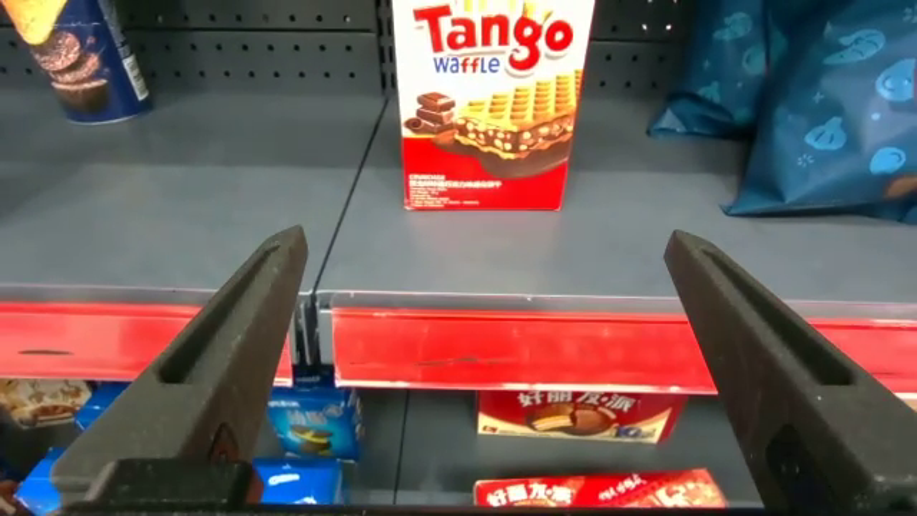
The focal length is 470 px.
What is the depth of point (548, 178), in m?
0.310
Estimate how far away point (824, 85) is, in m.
0.286
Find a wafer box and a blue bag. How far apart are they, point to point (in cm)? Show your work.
Wafer box: at (487, 99), depth: about 27.1 cm
Blue bag: at (810, 99), depth: about 29.2 cm
Gap in the image plane: about 20.6 cm
Depth gap = 29.2 - 27.1 = 2.1 cm
Total distance = sqrt(gap in the image plane^2 + depth gap^2) = sqrt(20.6^2 + 2.1^2) = 20.7 cm
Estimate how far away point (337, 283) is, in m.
0.252
